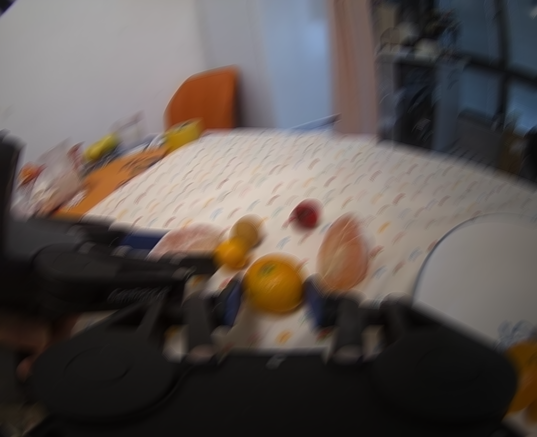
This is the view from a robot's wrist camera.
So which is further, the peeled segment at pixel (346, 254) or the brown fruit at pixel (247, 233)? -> the brown fruit
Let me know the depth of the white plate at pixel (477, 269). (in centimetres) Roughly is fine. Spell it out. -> thirteen centimetres
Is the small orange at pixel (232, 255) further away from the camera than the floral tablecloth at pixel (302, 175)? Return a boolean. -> false
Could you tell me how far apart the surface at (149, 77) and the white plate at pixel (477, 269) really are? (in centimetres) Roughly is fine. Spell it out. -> one hundred thirty-eight centimetres
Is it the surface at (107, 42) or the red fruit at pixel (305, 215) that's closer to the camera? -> the red fruit at pixel (305, 215)
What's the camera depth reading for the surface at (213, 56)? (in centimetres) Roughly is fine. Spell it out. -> one hundred four centimetres
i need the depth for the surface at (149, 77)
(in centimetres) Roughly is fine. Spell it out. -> ninety-eight centimetres
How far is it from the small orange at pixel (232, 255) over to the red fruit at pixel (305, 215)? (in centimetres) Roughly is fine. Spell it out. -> seven centimetres
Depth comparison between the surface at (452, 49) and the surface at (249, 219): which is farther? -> the surface at (452, 49)
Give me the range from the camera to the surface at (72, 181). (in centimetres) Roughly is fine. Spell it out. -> thirty-six centimetres
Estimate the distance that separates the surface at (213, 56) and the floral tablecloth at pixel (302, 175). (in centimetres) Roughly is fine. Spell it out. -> one hundred thirteen centimetres
